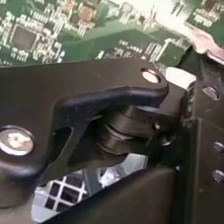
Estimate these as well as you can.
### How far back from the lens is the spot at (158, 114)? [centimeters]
11.4 centimeters

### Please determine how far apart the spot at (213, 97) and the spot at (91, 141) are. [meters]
0.041 meters

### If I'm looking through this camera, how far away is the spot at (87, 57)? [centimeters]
21.8 centimeters

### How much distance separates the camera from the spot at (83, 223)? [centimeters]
6.8 centimeters

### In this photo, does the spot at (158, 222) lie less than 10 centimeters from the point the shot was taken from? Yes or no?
yes

